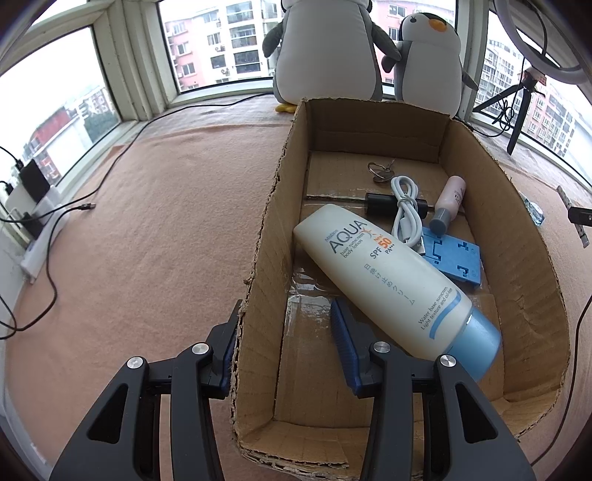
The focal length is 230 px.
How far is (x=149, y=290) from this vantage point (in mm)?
149

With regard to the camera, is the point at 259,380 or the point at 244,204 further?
the point at 244,204

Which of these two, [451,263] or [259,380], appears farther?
[451,263]

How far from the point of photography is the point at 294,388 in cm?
10.4

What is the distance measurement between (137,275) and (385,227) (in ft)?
0.66

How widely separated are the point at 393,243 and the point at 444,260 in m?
0.06

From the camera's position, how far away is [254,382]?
0.236ft

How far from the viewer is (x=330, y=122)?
0.20 metres

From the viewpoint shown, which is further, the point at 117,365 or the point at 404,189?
the point at 404,189

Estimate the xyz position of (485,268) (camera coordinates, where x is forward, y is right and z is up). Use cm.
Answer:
(13.1, 15.4, -1.8)

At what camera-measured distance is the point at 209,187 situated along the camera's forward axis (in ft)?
0.69

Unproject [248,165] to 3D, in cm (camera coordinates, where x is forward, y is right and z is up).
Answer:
(22.9, -4.6, 8.5)

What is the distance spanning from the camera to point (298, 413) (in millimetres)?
95

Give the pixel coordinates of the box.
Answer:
(511, 207)

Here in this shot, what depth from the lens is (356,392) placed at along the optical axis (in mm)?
64

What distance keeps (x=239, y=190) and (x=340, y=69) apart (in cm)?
24.0

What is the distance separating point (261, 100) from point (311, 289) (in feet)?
1.29

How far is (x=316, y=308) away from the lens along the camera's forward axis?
0.425ft
